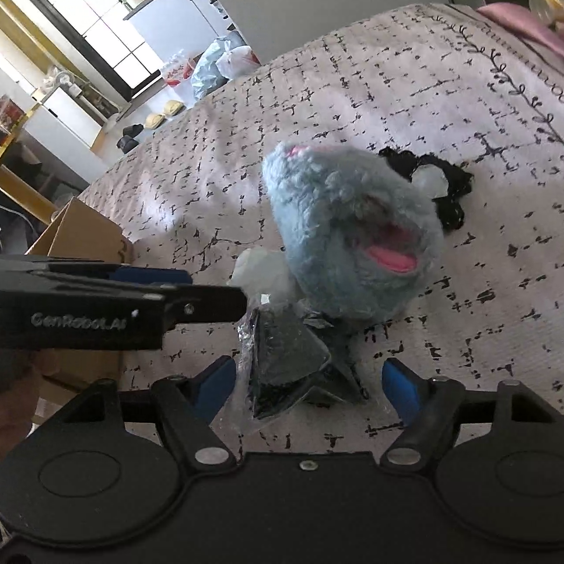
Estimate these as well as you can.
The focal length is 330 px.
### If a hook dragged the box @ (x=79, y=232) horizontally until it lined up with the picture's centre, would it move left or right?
Right

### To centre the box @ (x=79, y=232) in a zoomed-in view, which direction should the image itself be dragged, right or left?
Right

